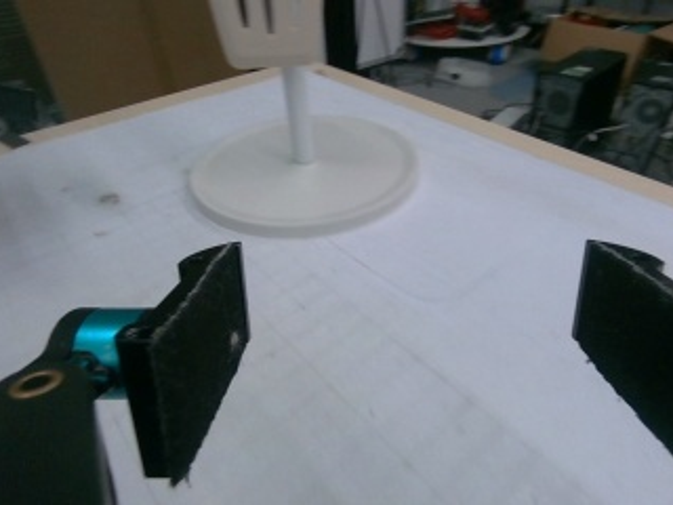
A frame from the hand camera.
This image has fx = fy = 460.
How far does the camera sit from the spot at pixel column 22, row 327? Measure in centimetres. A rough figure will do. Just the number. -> 30
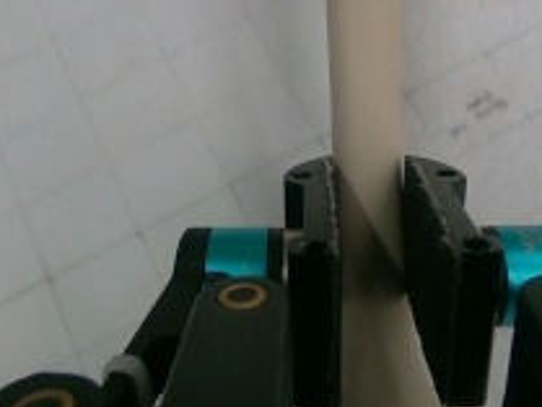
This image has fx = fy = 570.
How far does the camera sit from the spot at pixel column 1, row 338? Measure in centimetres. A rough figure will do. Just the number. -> 14
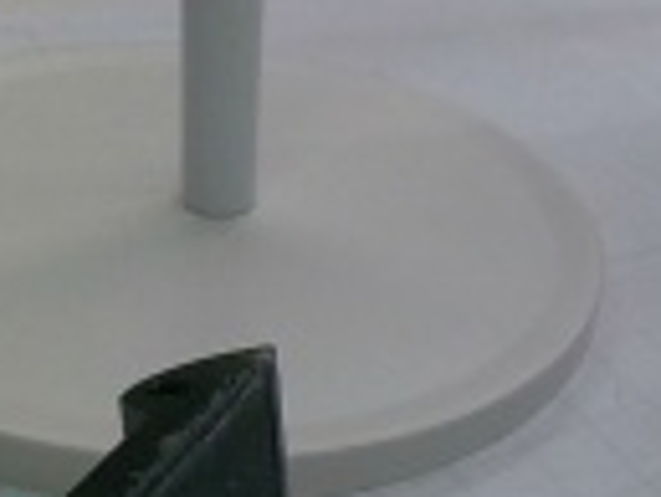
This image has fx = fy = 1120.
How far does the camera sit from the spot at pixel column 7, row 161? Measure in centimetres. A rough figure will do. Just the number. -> 33
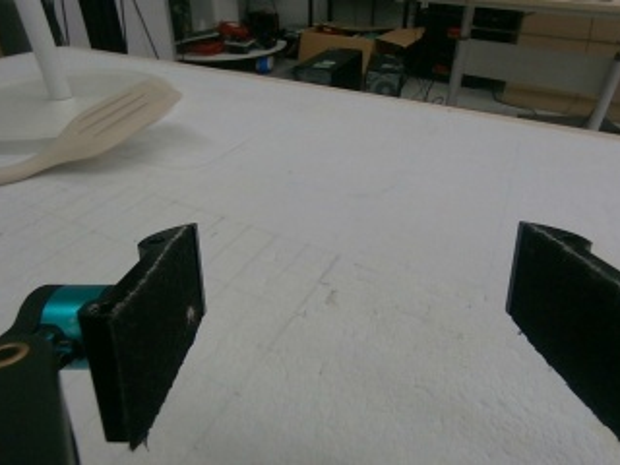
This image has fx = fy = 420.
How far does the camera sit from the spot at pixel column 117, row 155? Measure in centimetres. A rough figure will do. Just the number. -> 33
